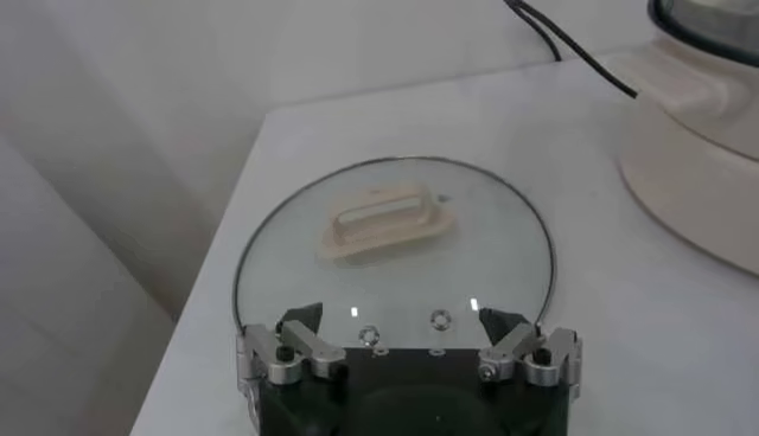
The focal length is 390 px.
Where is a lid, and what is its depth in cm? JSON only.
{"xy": [407, 243], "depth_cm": 35.2}
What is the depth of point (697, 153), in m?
0.275
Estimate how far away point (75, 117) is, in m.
0.606
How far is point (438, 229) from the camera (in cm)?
32.1
